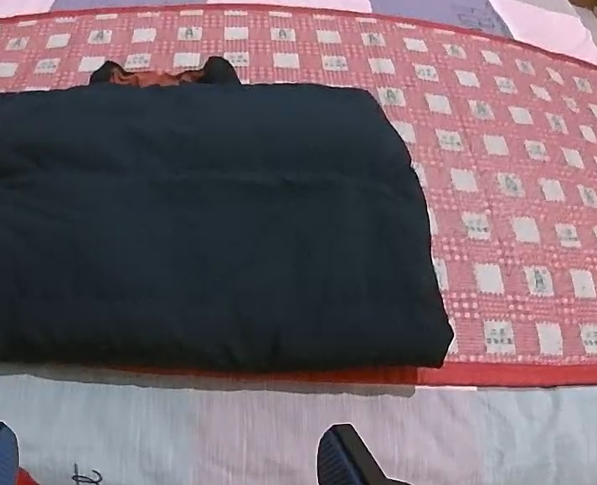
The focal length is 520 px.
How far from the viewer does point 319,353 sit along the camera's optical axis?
506 mm

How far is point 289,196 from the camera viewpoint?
22.65 inches

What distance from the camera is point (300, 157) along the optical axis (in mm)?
608

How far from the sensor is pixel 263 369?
50.7 centimetres

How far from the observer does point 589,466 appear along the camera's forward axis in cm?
55.7

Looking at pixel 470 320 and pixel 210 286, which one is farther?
pixel 470 320

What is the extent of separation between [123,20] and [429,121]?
0.59 meters

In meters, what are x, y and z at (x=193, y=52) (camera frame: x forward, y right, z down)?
(0.844, -0.168, -0.335)

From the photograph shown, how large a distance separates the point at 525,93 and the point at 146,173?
731 millimetres

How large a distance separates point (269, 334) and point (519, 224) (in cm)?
43.0

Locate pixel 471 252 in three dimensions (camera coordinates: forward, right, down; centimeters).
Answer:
(67.1, 23.7, 0.9)

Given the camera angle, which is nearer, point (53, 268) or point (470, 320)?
point (53, 268)

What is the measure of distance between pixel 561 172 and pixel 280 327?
0.59 meters

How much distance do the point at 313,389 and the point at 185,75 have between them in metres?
0.53

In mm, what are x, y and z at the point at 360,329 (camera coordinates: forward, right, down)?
(514, 64, 86)

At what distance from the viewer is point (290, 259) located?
0.54 metres

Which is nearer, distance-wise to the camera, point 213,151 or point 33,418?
point 33,418

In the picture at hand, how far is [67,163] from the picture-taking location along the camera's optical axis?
0.56m

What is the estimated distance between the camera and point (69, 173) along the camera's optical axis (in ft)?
1.84

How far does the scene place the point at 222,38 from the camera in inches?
34.34

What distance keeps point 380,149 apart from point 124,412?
0.42 m
